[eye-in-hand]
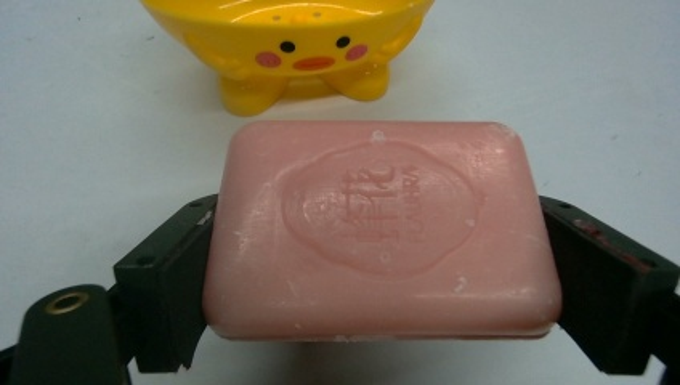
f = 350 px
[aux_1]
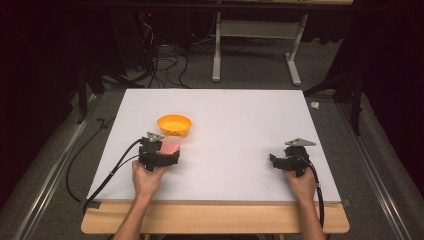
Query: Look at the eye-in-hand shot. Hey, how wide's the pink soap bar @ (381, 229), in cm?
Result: 4.8 centimetres or so.
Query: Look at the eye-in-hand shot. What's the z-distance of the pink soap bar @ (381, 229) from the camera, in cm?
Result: 7.3 centimetres.
